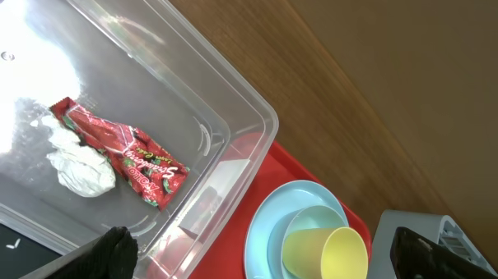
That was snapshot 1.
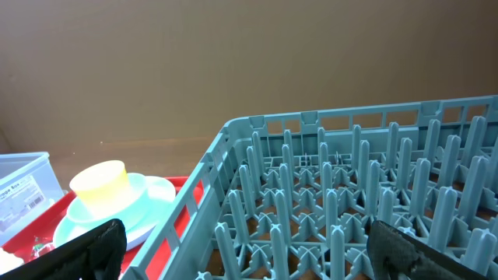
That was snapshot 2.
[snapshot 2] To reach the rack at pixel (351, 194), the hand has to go right.
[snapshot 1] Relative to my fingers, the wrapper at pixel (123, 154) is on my left.
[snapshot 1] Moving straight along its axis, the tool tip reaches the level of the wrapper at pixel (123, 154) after 6.3 inches.
